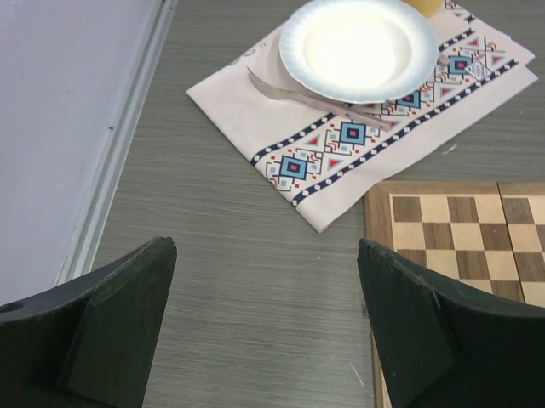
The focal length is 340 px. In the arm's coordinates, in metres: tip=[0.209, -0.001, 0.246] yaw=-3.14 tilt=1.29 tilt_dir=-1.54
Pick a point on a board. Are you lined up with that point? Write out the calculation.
Board: pixel (473, 231)
Where the gripper would land if lowered straight down: (286, 308)
Gap right in the image ≈ 0.201 m
Gap up in the image ≈ 0.072 m
Image right, in the arm's axes = (cos(yaw), sin(yaw)) = (cos(-3.14), sin(-3.14)) = (-1.000, -0.002)
Image up, in the arm's axes = (-sin(yaw), cos(yaw)) = (0.002, -1.000)
Move = gap right × image right + gap up × image up = 0.201 × (-1.000, -0.002) + 0.072 × (0.002, -1.000) = (-0.201, -0.072) m
New position = tip + move = (0.209, -0.001) + (-0.201, -0.072) = (0.008, -0.073) m
Length of the move = √((-0.201)² + (-0.072)²) = 0.214 m
Lined up (within 0.02 m)? 0.214 ≥ 0.02, so no
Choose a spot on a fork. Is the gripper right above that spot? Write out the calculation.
Fork: pixel (273, 93)
Where the gripper would land if lowered straight down: (286, 308)
Gap right in the image ≈ -0.012 m
Gap up in the image ≈ 0.282 m
Image right, in the arm's axes = (cos(yaw), sin(yaw)) = (cos(-3.14), sin(-3.14)) = (-1.000, -0.002)
Image up, in the arm's axes = (-sin(yaw), cos(yaw)) = (0.002, -1.000)
Move = gap right × image right + gap up × image up = -0.012 × (-1.000, -0.002) + 0.282 × (0.002, -1.000) = (0.013, -0.282) m
New position = tip + move = (0.209, -0.001) + (0.013, -0.282) = (0.222, -0.283) m
Length of the move = √(0.013² + (-0.282)²) = 0.282 m
Lined up (within 0.02 m)? 0.282 ≥ 0.02, so no
